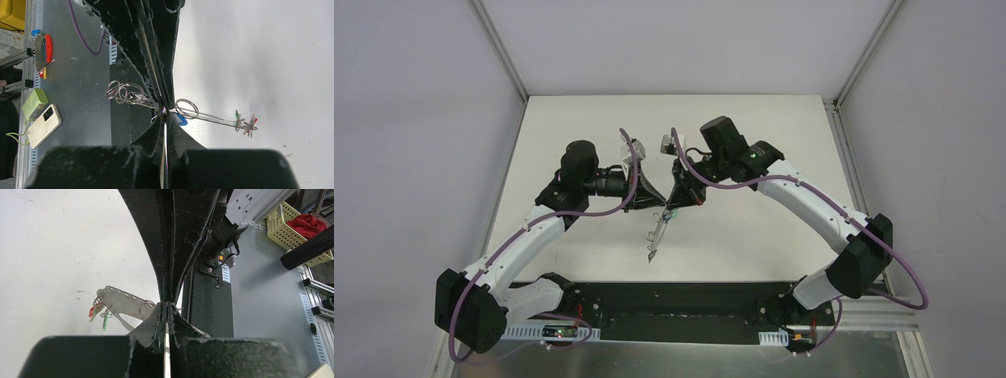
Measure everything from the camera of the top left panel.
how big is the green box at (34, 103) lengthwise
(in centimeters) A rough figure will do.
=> 11 cm
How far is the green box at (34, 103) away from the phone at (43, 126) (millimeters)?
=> 84 mm
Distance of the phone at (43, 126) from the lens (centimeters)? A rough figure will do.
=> 57 cm
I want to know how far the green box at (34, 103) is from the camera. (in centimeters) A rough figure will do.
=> 57 cm
